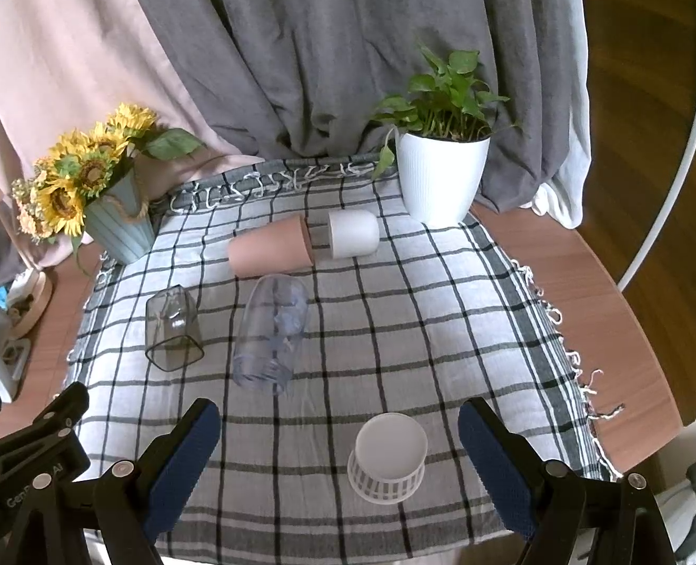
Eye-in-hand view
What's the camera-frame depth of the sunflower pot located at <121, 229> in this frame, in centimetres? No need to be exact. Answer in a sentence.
The sunflower pot located at <121, 229> lies at roughly 46 cm from the camera.
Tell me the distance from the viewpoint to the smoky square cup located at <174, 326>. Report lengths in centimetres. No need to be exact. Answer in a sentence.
The estimated depth of the smoky square cup located at <174, 326> from the camera is 34 cm.
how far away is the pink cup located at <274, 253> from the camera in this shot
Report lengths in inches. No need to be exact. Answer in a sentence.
The estimated depth of the pink cup located at <274, 253> from the camera is 16 in.
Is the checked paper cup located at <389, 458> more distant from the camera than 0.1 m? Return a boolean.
True
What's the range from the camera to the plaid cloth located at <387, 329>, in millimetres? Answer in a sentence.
Along the camera's viewing axis, the plaid cloth located at <387, 329> is 381 mm out.
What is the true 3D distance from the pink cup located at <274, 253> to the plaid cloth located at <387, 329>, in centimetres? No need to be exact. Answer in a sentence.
The actual distance between the pink cup located at <274, 253> and the plaid cloth located at <387, 329> is close to 17 cm.
